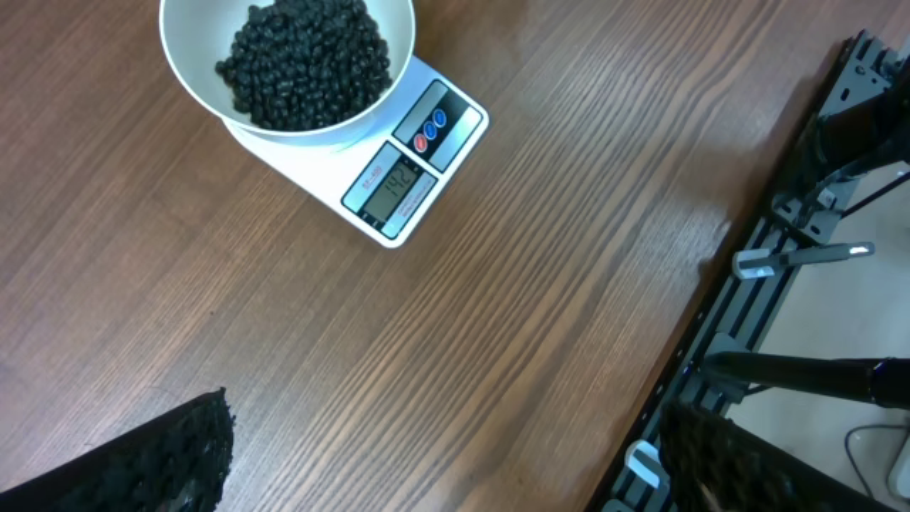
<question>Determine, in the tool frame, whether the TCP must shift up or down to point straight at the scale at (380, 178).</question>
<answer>down</answer>
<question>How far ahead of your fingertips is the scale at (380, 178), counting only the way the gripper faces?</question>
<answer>about 12.0 inches</answer>
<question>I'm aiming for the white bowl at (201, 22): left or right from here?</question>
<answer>left</answer>
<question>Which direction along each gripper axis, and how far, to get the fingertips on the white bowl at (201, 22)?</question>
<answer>7.2 inches to the left / 3.1 inches up / 11.8 inches forward</answer>
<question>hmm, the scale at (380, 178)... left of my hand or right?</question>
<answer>left</answer>
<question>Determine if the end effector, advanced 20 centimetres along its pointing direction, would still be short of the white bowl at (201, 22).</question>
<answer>yes</answer>
